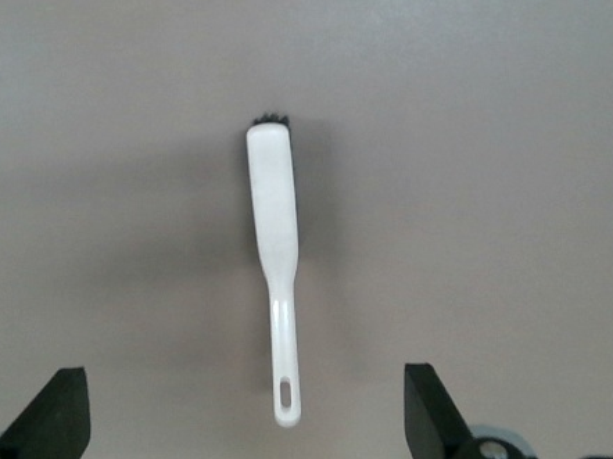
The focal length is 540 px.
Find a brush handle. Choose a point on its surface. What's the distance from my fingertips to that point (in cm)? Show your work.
Where the fingertips would meet: at (246, 373), depth ~ 16.4 cm
Brush handle: at (283, 329), depth ~ 50.7 cm
Forward = object depth - fingertip depth = 50.7 - 16.4 = 34.3 cm
Right of the fingertips ~ 1.2 cm
Down from the fingertips ~ 8.3 cm
Straight-line distance = sqrt(forward**2 + right**2 + down**2) = sqrt(34.3**2 + 1.2**2 + 8.3**2) = 35.3 cm
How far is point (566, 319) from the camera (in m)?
0.54
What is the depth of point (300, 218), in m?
0.54
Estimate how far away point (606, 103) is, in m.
0.50
